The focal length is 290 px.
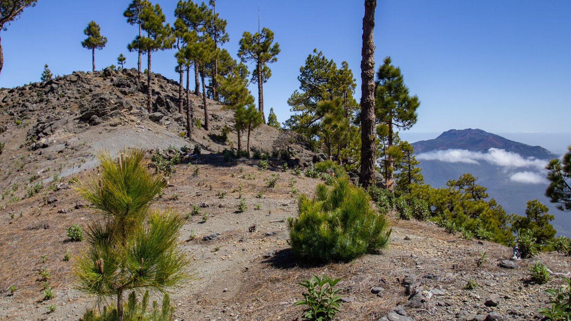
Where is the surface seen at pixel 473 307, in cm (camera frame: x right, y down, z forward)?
(175, 137, 270)

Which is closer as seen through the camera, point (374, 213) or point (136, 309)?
point (136, 309)

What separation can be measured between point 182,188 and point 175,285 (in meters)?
8.78

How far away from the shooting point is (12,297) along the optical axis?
4.66m

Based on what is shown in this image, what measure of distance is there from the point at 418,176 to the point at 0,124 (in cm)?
3115

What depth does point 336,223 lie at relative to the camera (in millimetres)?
4359

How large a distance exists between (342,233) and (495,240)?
438cm

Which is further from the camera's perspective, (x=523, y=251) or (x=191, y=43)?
(x=191, y=43)

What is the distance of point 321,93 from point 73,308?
2160cm

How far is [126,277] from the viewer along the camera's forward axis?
7.50ft

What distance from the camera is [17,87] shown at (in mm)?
24844

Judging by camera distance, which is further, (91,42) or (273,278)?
(91,42)

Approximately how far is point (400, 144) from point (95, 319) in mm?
24157

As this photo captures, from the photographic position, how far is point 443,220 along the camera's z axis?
7.29m

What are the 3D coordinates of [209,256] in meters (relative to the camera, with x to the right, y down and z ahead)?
(-1.50, 1.89, 5.68)

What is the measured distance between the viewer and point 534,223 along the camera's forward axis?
51.9 feet

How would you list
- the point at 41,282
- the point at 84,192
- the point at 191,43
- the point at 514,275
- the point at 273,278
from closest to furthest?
the point at 84,192 → the point at 514,275 → the point at 273,278 → the point at 41,282 → the point at 191,43

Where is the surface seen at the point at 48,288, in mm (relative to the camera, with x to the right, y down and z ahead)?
(-3785, 2046, 4629)

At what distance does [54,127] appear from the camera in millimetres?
16562

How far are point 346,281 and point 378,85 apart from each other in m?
11.6

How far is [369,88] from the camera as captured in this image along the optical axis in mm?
9445

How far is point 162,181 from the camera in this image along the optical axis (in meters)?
2.69

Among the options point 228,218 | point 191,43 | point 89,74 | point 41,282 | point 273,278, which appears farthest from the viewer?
point 89,74
